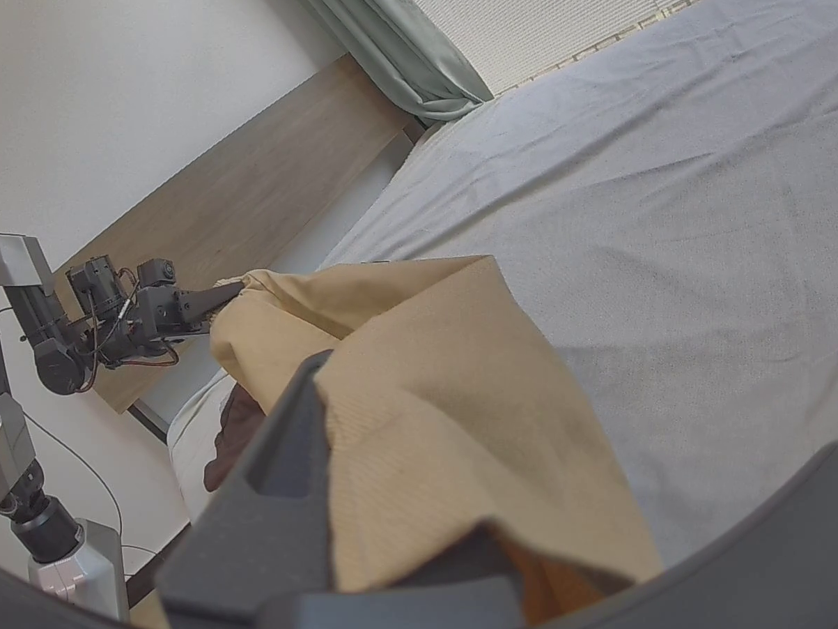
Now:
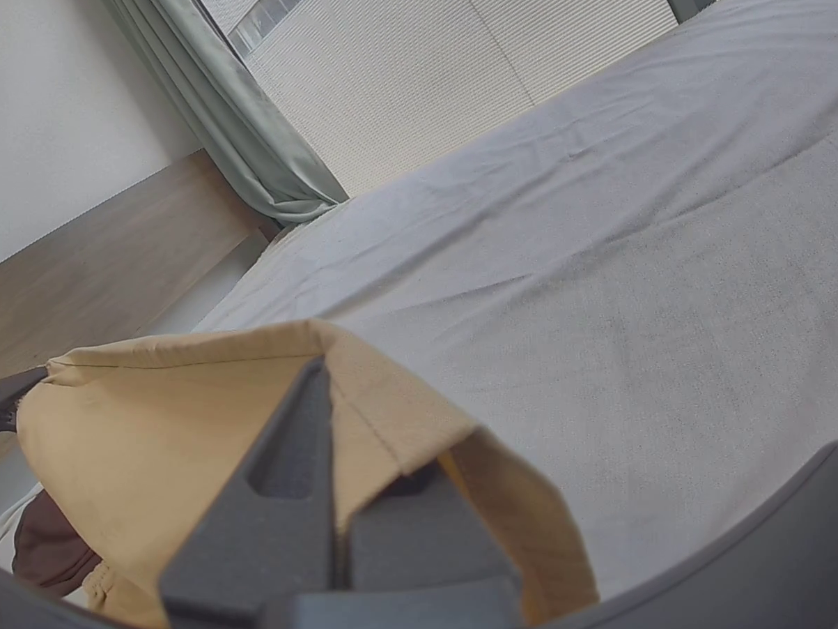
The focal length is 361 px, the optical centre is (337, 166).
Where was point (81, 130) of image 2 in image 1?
[232, 45]
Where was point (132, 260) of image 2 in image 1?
[297, 160]
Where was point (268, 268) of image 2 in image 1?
[423, 163]
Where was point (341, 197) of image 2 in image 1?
[486, 95]
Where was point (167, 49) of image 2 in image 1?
out of view
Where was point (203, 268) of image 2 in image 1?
[359, 166]
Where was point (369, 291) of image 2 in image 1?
[554, 172]
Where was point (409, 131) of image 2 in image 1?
[556, 29]
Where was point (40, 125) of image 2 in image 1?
[194, 45]
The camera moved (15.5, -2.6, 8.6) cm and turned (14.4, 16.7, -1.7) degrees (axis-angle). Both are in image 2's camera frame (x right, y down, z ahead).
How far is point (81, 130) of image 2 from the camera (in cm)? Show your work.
Same point in image 1: (232, 45)
Lens distortion: too large to triangulate
Estimated depth: about 112.9 cm
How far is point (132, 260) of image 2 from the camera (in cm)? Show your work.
Same point in image 1: (297, 160)
Lens distortion: too large to triangulate
Estimated depth: about 101.7 cm
